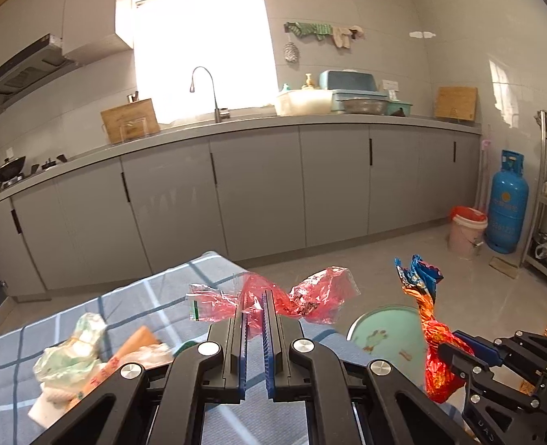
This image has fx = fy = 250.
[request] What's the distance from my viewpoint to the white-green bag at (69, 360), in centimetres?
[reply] About 18.4 centimetres.
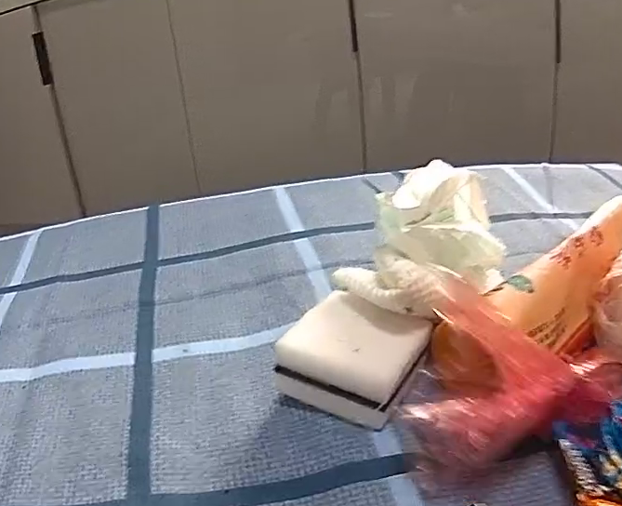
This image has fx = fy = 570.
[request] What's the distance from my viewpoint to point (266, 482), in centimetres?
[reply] About 21.6 centimetres.
